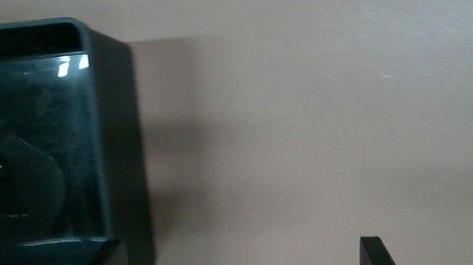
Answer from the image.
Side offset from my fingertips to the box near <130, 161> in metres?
Roughly 0.10 meters to the left for the box near <130, 161>.

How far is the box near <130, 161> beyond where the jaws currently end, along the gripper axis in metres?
0.16 meters ahead.

